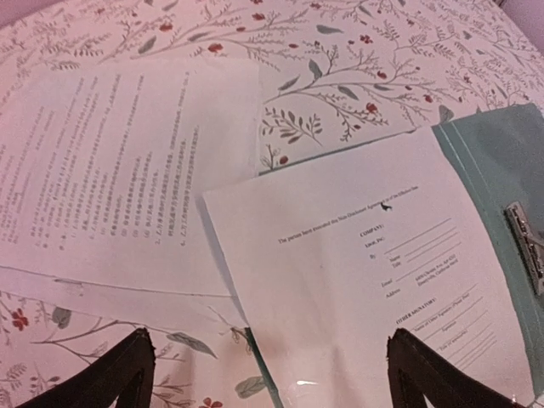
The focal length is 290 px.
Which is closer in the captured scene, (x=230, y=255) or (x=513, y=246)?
(x=230, y=255)

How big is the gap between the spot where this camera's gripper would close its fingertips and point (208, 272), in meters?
0.100

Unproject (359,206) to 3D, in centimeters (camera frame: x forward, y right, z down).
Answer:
(20.6, 6.6, 0.5)

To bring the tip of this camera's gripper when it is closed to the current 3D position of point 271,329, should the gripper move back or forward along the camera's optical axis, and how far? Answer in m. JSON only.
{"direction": "forward", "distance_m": 0.081}

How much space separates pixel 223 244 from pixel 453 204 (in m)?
0.191

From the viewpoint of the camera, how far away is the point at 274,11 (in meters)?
0.295

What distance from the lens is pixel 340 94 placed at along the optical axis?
251 mm

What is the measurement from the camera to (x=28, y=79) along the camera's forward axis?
24.0cm

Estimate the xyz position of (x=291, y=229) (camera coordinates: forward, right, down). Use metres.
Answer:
(0.196, 0.015, 0.021)

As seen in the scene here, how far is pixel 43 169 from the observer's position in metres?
0.202

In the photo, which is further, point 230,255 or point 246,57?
point 246,57

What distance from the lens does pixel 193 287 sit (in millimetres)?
180

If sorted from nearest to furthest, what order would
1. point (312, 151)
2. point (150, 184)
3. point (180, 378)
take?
point (180, 378) → point (150, 184) → point (312, 151)

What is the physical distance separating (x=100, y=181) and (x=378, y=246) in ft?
0.714

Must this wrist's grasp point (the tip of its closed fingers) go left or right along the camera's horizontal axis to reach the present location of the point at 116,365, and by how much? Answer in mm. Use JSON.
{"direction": "left", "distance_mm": 45}

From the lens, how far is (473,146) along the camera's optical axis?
24.4cm

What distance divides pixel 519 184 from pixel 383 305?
22.1cm

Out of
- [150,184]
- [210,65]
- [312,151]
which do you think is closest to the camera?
[150,184]

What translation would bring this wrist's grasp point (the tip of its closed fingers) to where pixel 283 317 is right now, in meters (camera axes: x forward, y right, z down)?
(0.084, 0.009, 0.023)

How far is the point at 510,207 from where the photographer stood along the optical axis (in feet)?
0.722

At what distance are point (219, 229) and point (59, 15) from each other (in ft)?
1.350

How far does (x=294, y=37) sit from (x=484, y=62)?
293 mm

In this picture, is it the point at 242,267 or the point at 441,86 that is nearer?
the point at 242,267

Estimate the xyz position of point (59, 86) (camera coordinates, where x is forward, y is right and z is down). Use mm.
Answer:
(236, -224, -120)

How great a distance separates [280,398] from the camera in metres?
0.158

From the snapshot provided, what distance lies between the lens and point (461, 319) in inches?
7.13

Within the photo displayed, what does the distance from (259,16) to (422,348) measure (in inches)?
13.40
